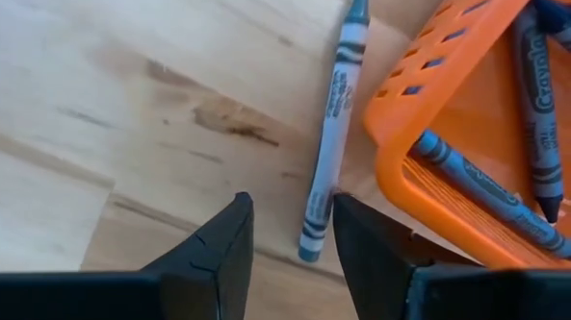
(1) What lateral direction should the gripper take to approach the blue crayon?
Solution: right
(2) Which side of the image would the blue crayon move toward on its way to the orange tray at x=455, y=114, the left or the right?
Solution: right
